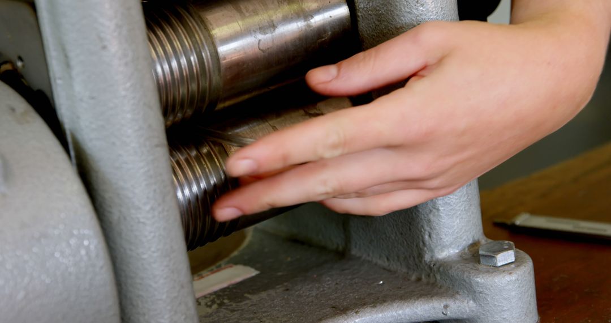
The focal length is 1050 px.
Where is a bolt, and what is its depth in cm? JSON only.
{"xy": [497, 253], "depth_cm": 50.4}
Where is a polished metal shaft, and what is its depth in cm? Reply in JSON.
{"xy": [210, 166], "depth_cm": 48.3}
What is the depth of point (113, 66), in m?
0.38
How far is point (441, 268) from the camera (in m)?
0.52
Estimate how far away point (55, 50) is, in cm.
38.5
